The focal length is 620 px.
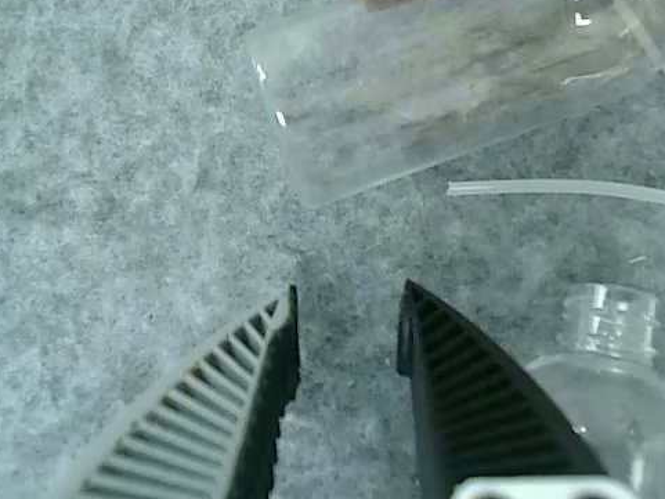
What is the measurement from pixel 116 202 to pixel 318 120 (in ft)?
0.202

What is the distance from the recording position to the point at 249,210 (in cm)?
17.4

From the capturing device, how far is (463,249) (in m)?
0.167

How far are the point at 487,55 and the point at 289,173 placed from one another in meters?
0.062

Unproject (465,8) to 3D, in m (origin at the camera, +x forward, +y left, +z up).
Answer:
(0.165, -0.036, 0.065)

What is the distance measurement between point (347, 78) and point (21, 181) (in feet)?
0.319

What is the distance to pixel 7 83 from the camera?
7.40 inches

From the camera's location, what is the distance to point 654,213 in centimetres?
16.4

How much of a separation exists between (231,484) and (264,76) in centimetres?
11.6

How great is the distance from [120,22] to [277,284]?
0.301ft

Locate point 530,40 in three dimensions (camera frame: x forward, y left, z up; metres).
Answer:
(0.160, -0.052, 0.055)

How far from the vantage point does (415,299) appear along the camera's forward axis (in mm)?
136

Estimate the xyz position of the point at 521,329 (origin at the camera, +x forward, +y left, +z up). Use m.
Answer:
(0.163, -0.050, -0.021)

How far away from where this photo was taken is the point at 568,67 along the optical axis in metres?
0.159

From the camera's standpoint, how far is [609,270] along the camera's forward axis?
6.39 inches

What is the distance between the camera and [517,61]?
0.528ft

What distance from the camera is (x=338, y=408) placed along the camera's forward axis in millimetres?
163

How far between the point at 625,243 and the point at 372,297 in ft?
0.227
